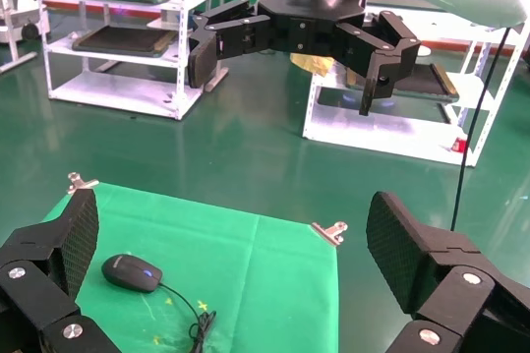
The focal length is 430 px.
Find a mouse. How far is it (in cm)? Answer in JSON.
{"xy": [131, 274], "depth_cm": 70.9}
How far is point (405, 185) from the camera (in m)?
2.157
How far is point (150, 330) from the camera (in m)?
0.661
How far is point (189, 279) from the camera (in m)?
0.752
